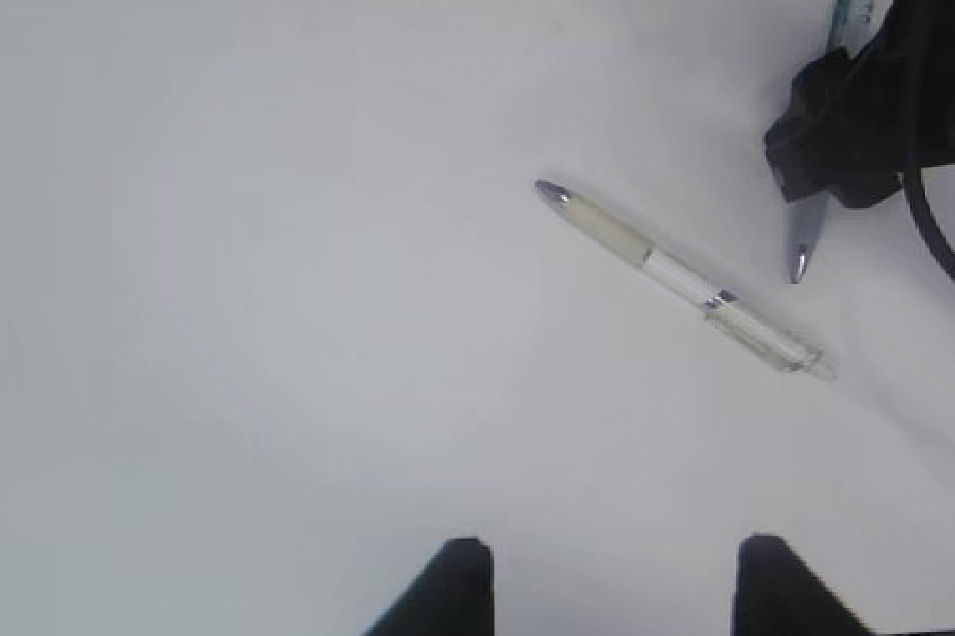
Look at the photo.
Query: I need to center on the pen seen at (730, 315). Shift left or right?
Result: Right, that's it.
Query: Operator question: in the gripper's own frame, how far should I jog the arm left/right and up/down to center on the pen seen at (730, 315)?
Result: Move the gripper 5.1 cm to the right and 4.7 cm down.
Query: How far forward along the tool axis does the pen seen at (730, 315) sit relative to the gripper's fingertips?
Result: 26.2 cm.
